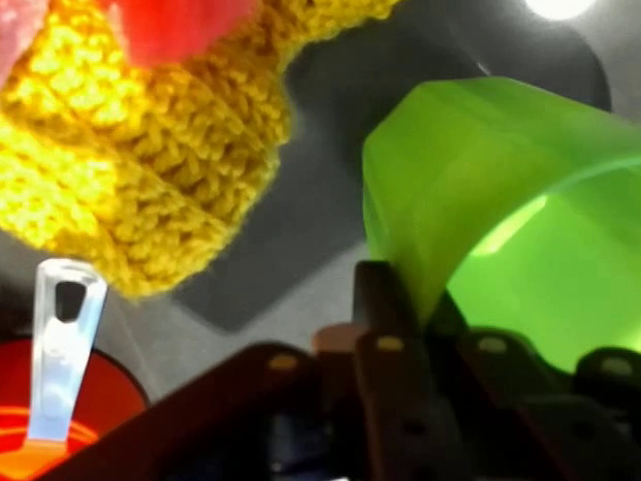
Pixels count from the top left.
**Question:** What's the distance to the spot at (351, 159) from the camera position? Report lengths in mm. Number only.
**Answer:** 269

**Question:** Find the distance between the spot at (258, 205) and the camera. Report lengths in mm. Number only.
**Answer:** 272

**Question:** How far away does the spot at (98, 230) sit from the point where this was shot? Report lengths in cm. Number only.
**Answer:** 20.0

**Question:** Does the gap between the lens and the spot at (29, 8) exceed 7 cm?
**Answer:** Yes

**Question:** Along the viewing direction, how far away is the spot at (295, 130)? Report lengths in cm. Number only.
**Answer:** 26.2

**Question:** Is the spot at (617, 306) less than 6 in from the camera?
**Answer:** No

